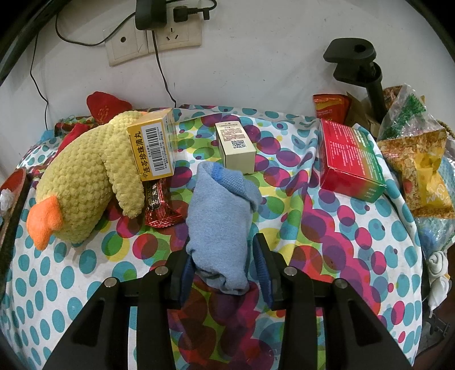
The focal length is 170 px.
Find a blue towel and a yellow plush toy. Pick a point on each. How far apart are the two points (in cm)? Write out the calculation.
Blue towel: at (225, 201), depth ≈ 10.2 cm
Yellow plush toy: at (97, 165), depth ≈ 11.3 cm
Gap across the image ≈ 11.0 cm
Depth gap = 11.3 − 10.2 = 1.1 cm
Total distance = √(gap across the image² + depth gap²) = √(11.0² + 1.1²) = 11.1 cm
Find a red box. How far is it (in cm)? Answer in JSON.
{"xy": [351, 171], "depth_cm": 13.7}
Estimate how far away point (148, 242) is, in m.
0.128
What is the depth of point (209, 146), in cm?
20.7
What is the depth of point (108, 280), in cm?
6.1
